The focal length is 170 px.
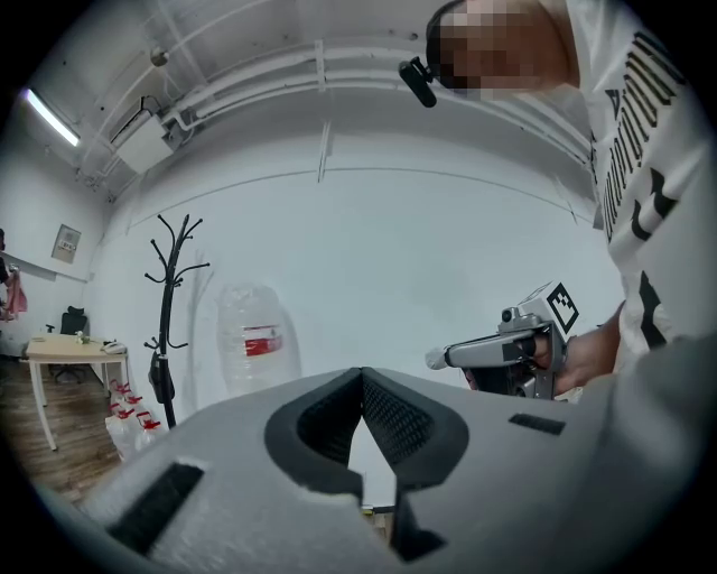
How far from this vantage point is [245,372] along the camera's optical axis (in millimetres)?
501

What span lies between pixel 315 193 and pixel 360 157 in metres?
0.43

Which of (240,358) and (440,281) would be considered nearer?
(240,358)

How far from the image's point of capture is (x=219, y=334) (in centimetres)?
52.6

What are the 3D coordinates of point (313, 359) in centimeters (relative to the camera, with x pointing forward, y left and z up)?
(74.4, 21.6, -34.8)

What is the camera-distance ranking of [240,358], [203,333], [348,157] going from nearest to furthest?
[240,358]
[203,333]
[348,157]

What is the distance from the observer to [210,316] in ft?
2.60

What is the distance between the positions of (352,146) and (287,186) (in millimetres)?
573

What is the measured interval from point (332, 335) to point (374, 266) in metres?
0.40

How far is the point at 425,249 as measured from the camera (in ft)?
2.79

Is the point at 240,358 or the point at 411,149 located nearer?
the point at 240,358

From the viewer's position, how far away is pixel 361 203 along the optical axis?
3.018 feet

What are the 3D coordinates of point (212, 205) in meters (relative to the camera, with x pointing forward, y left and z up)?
(0.967, 1.103, 0.600)

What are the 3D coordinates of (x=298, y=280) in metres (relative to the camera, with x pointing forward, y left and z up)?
(0.827, 0.306, 0.023)

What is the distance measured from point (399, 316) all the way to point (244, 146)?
6.294ft

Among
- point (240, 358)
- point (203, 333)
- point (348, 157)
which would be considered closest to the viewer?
point (240, 358)

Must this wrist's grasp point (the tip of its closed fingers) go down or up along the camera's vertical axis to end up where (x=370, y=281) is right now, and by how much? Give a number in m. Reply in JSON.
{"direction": "up", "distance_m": 0.070}

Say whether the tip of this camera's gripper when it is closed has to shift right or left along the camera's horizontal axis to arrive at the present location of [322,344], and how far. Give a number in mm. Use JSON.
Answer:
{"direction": "left", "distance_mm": 181}

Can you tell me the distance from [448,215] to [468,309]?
0.56 metres

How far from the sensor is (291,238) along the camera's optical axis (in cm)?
88.0

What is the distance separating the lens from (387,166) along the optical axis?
988 millimetres

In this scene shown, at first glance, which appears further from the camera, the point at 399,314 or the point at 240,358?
the point at 399,314

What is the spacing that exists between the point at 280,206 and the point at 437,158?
3.783ft

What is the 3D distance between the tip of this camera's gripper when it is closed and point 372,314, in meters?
0.68

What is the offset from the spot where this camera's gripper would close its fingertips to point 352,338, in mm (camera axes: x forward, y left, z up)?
(653, 39, -191)

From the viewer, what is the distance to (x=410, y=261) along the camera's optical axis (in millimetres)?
838

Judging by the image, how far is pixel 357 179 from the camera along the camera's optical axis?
961mm
